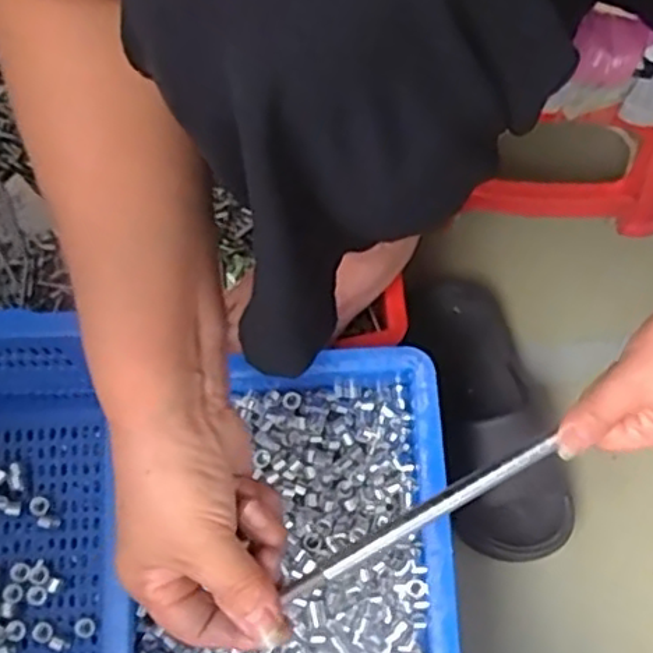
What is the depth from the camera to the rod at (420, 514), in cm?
40.6
